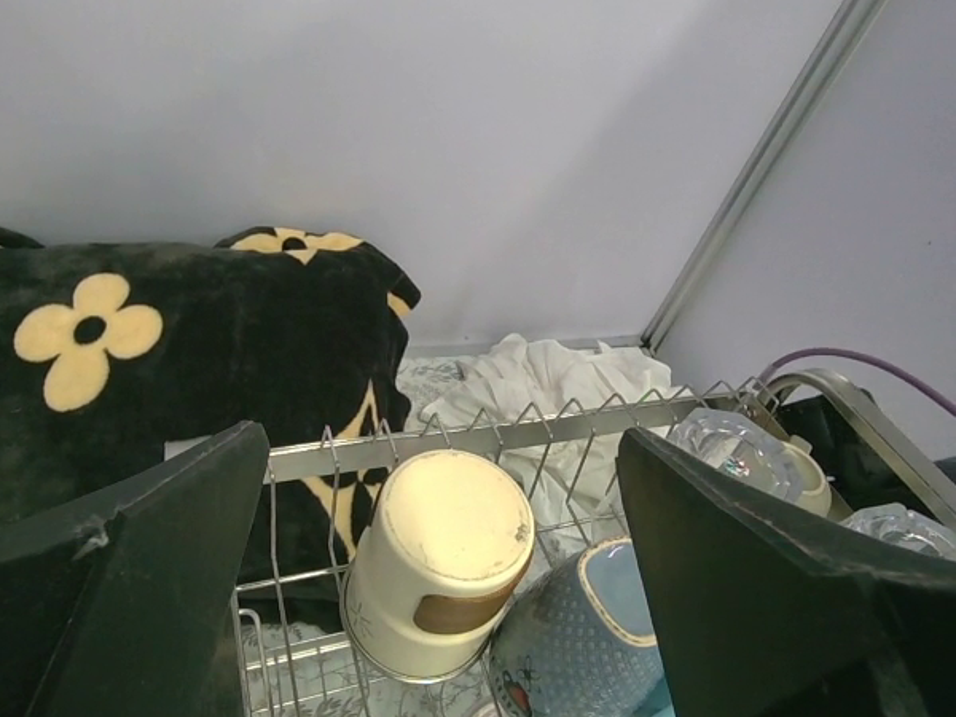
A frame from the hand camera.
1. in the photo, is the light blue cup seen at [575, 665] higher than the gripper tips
no
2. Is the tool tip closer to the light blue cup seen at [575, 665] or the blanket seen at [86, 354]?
light blue cup
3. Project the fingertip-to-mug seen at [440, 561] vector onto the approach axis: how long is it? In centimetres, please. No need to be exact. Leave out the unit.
1
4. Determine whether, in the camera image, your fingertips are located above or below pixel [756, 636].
above
